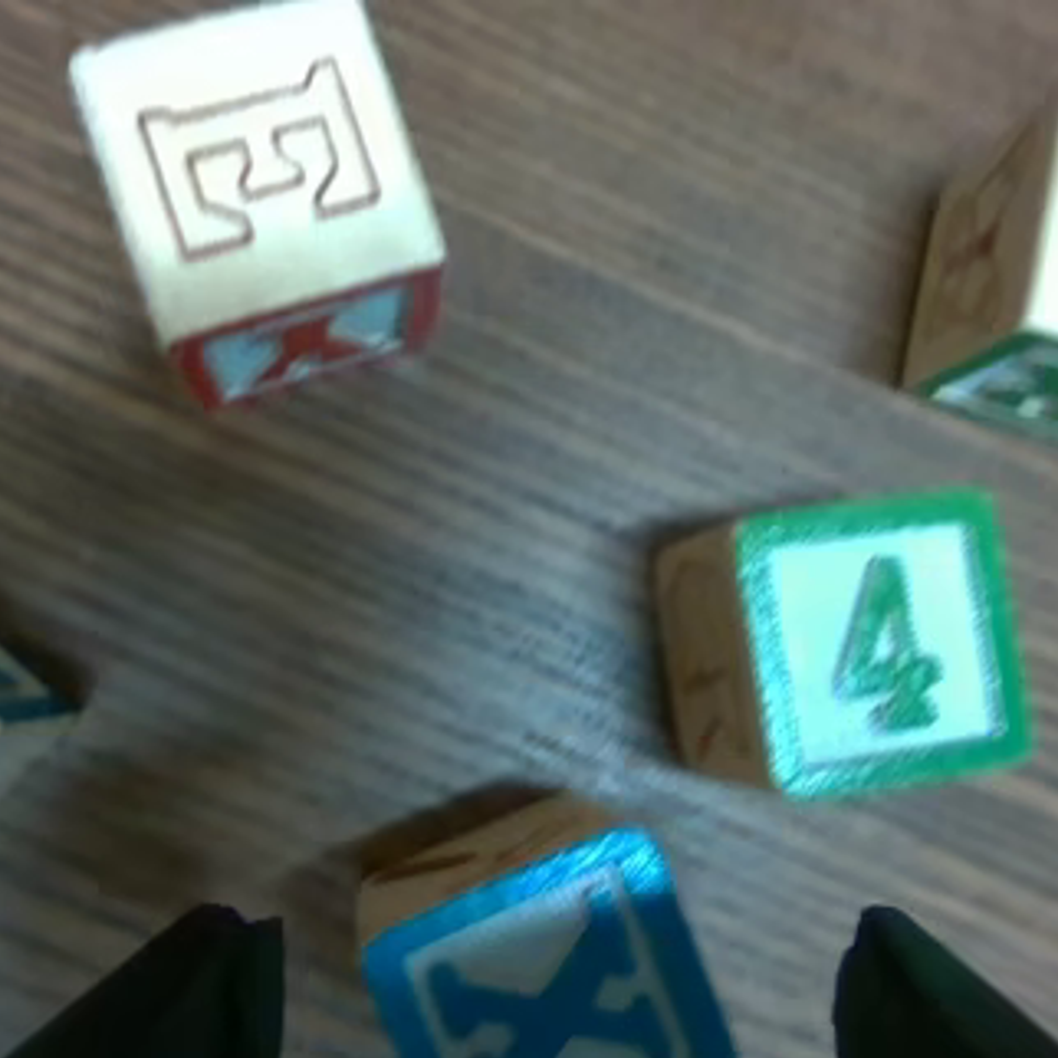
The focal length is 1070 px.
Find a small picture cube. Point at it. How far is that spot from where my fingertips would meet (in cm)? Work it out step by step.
Where the fingertips would meet: pixel (512, 972), depth ≈ 9.5 cm
Small picture cube: pixel (238, 100), depth ≈ 10.5 cm
Ahead = object depth − fingertip depth = 10.5 − 9.5 = 1.0 cm
Right of the fingertips ≈ -2.7 cm
Down from the fingertips ≈ -8.3 cm
Total distance = √(ahead² + right² + down²) = √(1.0² + (-2.7)² + (-8.3)²) = 8.8 cm
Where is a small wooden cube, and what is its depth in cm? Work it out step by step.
Pixel: (543, 1000)
Edge pixels: (402, 1056), (688, 932)
Apparent span = √((688 − 402)² + (1056 − 932)²) = 312 px
Physical span ≈ 3.0 cm
Distance from the camera = focal length × physical span / apparent span = 1070 × 3.0 / 312 = 10.3 cm
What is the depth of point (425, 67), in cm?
14.1
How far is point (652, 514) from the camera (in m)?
0.140
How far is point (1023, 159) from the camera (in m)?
0.126
